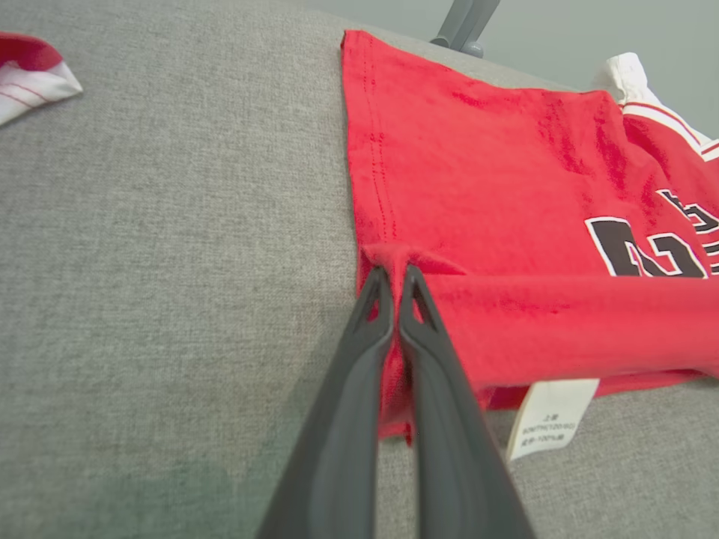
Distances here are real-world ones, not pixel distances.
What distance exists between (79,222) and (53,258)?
0.015 meters

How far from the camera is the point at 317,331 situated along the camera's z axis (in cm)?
13.3

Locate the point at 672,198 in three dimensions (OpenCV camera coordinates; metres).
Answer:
(0.211, -0.048, 0.230)

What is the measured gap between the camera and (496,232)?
181mm

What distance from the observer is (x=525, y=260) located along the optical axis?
0.177m

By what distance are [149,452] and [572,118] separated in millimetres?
288

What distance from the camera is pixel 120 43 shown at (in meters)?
0.170

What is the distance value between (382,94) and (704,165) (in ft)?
0.932

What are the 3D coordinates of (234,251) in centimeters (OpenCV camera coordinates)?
(-4.6, -0.7, 13.8)

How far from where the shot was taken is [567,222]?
20.1cm

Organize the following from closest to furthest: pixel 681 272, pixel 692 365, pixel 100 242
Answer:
pixel 100 242 → pixel 692 365 → pixel 681 272

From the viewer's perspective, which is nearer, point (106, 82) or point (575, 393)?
point (575, 393)

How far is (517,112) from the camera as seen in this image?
24.3 cm

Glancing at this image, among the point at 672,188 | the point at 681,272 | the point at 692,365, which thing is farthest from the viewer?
the point at 672,188

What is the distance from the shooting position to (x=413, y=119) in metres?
0.205

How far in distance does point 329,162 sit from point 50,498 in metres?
0.149

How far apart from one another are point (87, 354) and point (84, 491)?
37mm

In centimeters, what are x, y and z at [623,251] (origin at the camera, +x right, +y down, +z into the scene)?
(15.0, -1.0, 19.9)

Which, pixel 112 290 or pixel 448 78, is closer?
pixel 112 290

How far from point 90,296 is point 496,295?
0.438ft

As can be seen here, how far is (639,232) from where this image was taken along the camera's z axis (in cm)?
21.9

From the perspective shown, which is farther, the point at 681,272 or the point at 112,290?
the point at 681,272

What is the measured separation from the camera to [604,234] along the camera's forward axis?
0.202 metres
